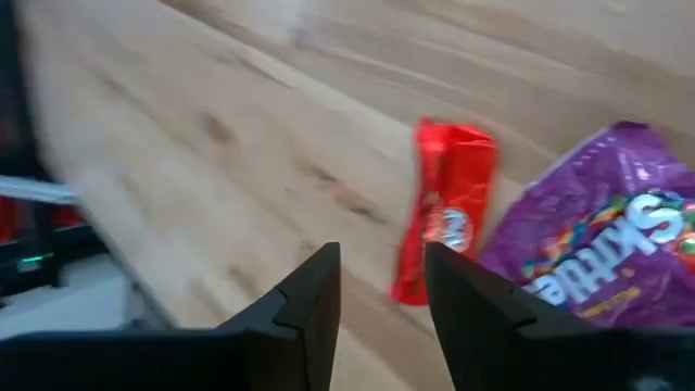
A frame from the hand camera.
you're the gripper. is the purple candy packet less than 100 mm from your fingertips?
Yes
